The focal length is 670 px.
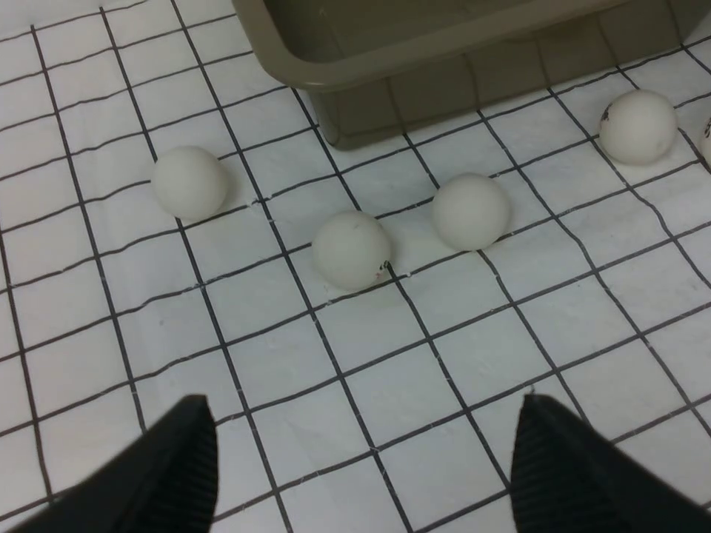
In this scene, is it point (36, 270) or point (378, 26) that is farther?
point (378, 26)

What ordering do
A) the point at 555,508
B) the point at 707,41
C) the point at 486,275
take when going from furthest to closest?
the point at 707,41, the point at 486,275, the point at 555,508

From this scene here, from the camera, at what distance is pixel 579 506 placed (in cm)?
8.9

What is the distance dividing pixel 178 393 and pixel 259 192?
0.415ft

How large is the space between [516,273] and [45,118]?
305 millimetres

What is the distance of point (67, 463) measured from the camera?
311mm

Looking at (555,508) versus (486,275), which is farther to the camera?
(486,275)

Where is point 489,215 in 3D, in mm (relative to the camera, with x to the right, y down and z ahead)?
(69, -26, 342)

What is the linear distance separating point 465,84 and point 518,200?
7.1 centimetres

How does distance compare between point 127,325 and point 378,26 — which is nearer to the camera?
point 127,325

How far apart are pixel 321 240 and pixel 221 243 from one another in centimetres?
6.7

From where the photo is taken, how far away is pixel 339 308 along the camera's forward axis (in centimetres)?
34.8

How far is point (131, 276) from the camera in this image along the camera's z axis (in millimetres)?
362

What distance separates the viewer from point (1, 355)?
1.118 feet

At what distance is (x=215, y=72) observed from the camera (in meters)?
0.440

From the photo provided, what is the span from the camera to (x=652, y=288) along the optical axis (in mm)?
348

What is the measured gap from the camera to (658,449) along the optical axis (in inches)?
12.06

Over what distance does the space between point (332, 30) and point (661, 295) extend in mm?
266

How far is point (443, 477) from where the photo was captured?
0.993 feet

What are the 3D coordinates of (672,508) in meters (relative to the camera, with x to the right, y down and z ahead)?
(0.038, 0.029, 0.080)

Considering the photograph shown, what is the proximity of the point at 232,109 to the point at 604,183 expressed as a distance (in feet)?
0.749

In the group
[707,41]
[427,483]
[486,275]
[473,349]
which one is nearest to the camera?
[427,483]

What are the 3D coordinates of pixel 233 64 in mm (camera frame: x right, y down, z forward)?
(-80, -133, 443)
